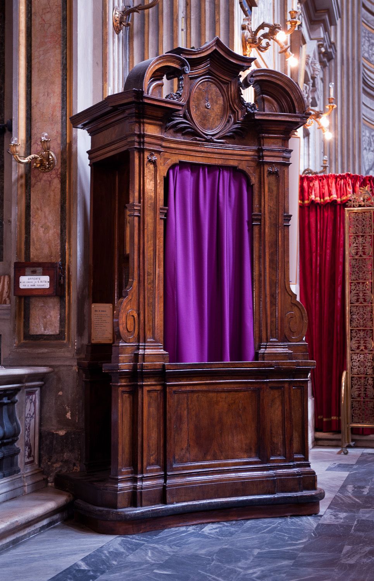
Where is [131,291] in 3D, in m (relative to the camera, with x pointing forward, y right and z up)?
(4.43, -0.36, -0.01)

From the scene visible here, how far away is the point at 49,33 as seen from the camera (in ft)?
16.9

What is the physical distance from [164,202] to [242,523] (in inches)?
85.9

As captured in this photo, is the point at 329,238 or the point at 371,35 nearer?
the point at 329,238

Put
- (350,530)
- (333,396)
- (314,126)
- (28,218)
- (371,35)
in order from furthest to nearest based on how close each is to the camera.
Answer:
(371,35) > (314,126) > (333,396) > (28,218) > (350,530)

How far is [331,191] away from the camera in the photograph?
25.1 ft

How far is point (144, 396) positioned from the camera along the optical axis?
4375 millimetres

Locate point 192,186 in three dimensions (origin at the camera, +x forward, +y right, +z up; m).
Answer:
(4.76, 0.04, 0.73)

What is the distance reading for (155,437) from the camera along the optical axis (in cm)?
441

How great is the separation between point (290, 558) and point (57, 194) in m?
2.98

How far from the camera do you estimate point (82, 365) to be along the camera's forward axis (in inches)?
192

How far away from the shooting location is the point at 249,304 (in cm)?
482

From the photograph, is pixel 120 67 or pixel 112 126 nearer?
pixel 112 126

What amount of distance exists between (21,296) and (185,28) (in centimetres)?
298

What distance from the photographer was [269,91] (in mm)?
4910

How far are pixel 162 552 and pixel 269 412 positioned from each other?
1316 mm

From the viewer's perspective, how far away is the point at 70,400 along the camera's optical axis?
4.94 meters

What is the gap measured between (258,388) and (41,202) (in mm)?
2093

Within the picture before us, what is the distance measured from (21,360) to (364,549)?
2.68 meters

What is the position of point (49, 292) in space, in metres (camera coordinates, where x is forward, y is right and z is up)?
(4.98, -1.00, -0.01)

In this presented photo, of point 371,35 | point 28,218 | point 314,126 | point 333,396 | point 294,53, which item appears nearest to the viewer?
point 28,218

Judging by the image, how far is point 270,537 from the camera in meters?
4.07

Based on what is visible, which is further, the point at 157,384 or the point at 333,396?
the point at 333,396
